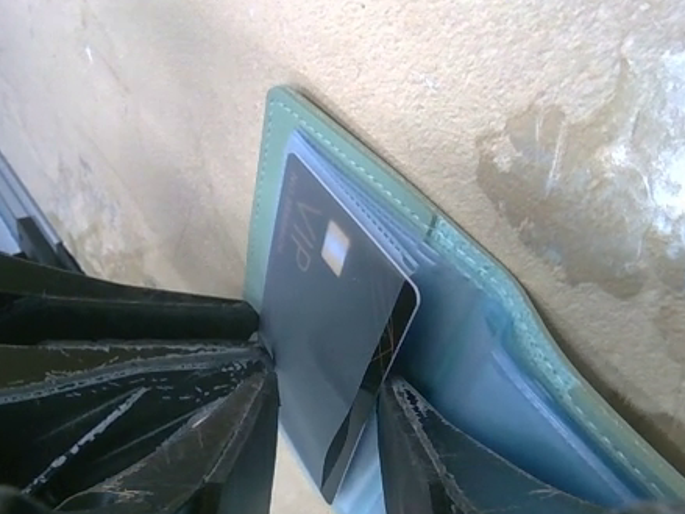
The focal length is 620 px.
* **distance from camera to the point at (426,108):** 4.9 inches
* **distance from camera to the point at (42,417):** 5.9 inches
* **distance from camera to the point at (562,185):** 4.1 inches
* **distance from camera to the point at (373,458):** 6.3 inches
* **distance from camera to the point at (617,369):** 4.0 inches
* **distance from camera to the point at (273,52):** 6.3 inches
